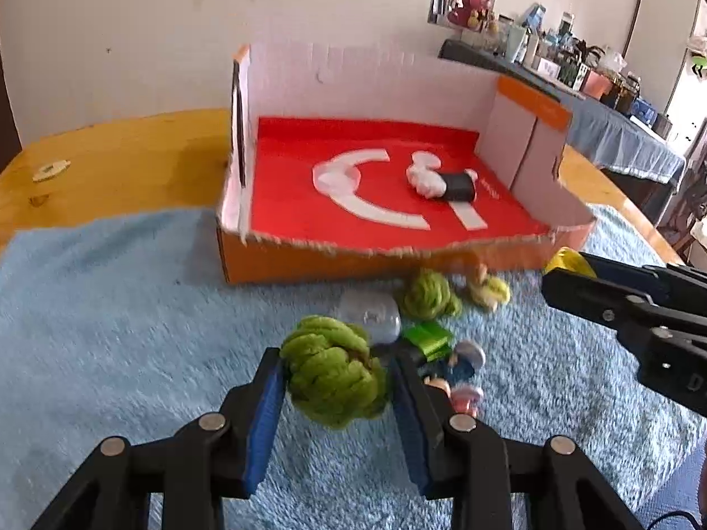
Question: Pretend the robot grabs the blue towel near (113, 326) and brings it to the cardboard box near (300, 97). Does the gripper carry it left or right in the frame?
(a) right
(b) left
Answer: a

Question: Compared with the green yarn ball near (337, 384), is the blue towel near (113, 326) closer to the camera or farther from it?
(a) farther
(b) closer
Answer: a

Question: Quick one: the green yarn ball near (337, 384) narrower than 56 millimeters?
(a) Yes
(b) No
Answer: a

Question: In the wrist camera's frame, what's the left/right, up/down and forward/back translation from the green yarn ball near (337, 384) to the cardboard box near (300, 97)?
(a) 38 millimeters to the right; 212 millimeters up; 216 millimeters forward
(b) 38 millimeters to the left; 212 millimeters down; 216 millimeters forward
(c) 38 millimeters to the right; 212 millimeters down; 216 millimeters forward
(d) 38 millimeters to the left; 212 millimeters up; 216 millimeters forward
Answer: d

